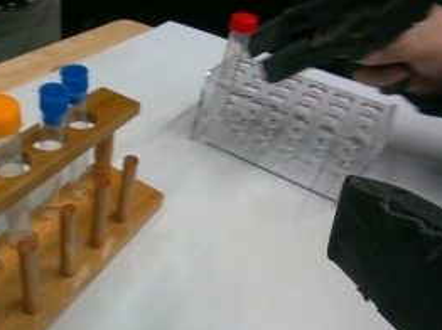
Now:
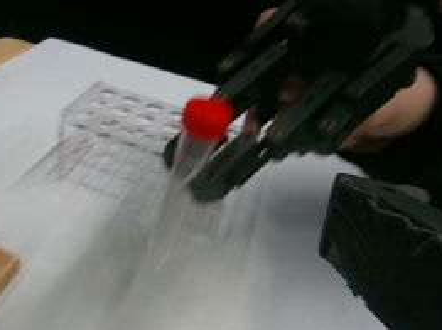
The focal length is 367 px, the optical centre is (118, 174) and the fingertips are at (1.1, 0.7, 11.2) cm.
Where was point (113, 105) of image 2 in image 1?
[253, 73]
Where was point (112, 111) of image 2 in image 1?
[252, 78]
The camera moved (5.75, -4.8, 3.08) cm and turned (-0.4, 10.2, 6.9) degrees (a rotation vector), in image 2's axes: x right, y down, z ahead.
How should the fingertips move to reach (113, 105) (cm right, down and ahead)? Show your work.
Same point in image 1: (253, 73)
Lens distortion: small
Without the rotation = (253, 73) rotated by (0.4, -10.2, -6.9) degrees = (171, 64)
Disparity in x = 171 - 113 = 58 px
Pixels from centre = 171 - 118 = 53 px
Depth = (focal length · move right - pixels from centre · move ahead) / disparity = (367 · 5.75 - 53 · 3.08) / 58 = (2110.25 - 163.24) / 58 = 1947.01 / 58 = 33.6 cm
Right of the camera = (x - centre x) · depth / focal length = (113 - 118) · 33.6 / 367 = -0.5 cm
Down from the camera = (y - centre y) · depth / focal length = (105 - 174) · 33.6 / 367 = -6.3 cm
From the fingertips = (right, down, depth) - fingertips = (-0.5, -6.3, 33.6) - (1.1, 0.7, 11.2) = (-1.6, -7.0, 22.4) cm
Is that point where the fingertips would close? no
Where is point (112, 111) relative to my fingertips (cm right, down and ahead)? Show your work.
Same point in image 1: (252, 78)
Lens distortion: small
Without the rotation = (252, 78) rotated by (0.4, -10.2, -6.9) degrees = (170, 69)
Disparity in x = 170 - 112 = 58 px
Pixels from centre = 170 - 118 = 52 px
Depth = (focal length · move right - pixels from centre · move ahead) / disparity = (367 · 5.75 - 52 · 3.08) / 58 = (2110.25 - 160.16) / 58 = 1950.09 / 58 = 33.6 cm
Right of the camera = (x - centre x) · depth / focal length = (112 - 118) · 33.6 / 367 = -0.5 cm
Down from the camera = (y - centre y) · depth / focal length = (111 - 174) · 33.6 / 367 = -5.8 cm
From the fingertips = (right, down, depth) - fingertips = (-0.5, -5.8, 33.6) - (1.1, 0.7, 11.2) = (-1.6, -6.5, 22.4) cm
Is that point where the fingertips would close? no
